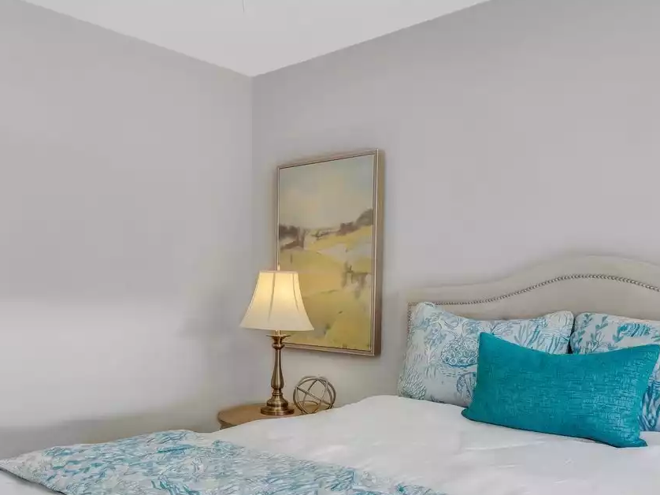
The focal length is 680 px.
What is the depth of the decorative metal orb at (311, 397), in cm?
340.0
